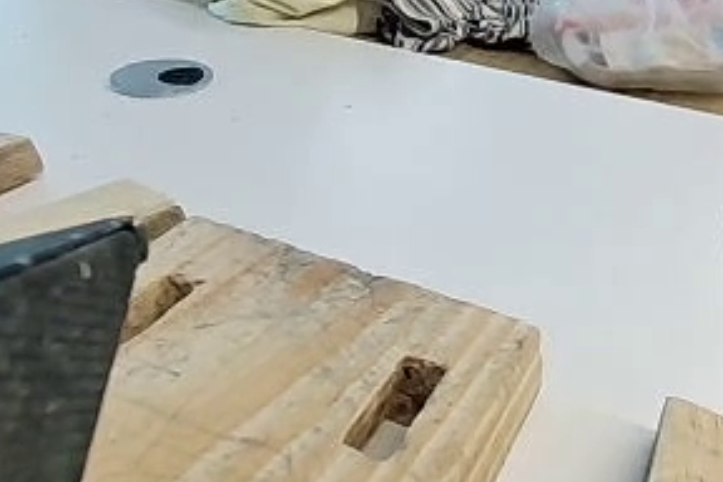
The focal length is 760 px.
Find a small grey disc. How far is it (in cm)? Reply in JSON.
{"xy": [146, 79], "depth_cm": 45.7}
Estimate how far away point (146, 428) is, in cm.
18.3
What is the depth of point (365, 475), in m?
0.17
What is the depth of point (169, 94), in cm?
44.0
